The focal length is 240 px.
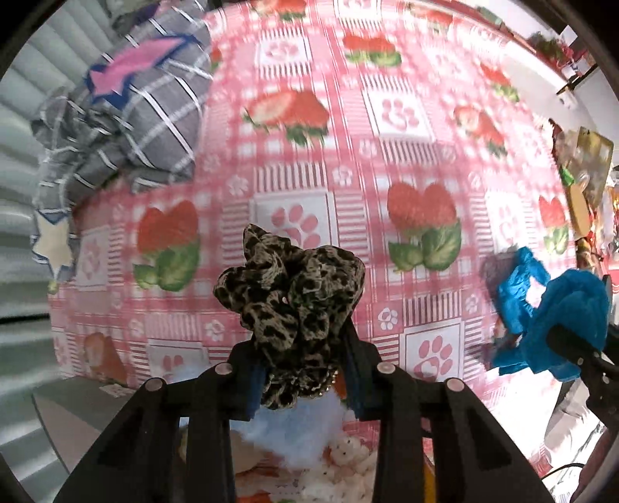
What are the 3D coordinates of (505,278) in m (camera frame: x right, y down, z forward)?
(0.219, 0.017, 0.189)

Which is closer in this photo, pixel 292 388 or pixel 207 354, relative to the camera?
pixel 292 388

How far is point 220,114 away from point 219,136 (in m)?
0.033

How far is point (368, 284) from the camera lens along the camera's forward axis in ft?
0.634

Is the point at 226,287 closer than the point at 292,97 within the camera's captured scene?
Yes

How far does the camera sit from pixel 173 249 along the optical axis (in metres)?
0.198

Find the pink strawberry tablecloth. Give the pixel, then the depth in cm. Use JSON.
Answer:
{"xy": [348, 154], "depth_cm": 20.2}

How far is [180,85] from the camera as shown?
0.159 meters

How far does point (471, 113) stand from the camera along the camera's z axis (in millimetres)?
204

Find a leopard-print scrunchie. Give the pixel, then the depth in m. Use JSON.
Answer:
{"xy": [290, 294], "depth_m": 0.100}

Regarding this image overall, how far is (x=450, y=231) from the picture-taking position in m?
0.195

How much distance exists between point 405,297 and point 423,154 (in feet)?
0.471

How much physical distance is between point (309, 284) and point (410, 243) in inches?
5.33

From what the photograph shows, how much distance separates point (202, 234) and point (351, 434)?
0.234 metres

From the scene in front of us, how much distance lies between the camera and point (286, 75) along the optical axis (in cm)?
21.3

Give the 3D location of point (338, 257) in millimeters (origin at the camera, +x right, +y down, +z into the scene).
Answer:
(16, -3, 109)

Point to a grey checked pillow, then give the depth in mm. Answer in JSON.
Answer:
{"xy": [139, 112], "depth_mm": 144}

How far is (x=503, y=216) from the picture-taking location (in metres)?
0.195

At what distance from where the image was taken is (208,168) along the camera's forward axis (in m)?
0.204

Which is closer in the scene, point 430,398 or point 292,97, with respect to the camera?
point 430,398
